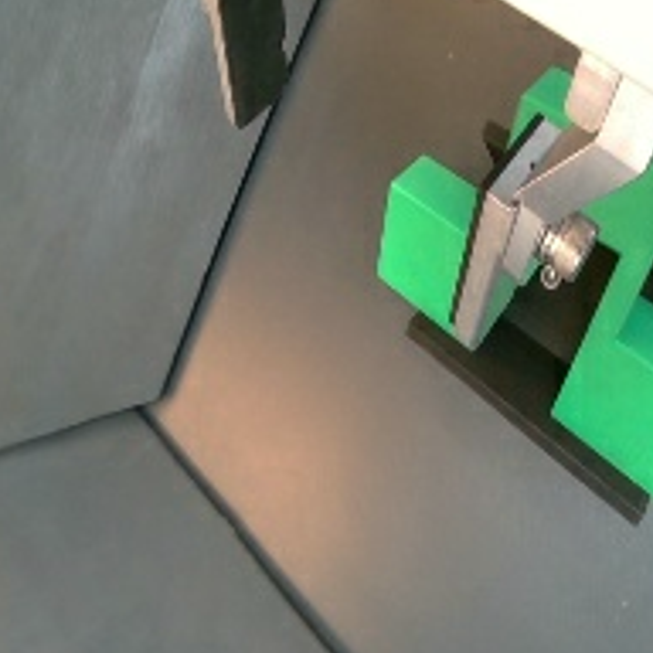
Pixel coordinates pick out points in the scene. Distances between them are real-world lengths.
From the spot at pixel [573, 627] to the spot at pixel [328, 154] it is 24.1 centimetres.
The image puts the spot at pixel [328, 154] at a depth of 33.9 centimetres.
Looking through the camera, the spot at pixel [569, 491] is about 26.9 centimetres away.
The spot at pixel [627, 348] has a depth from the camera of 20.8 centimetres.
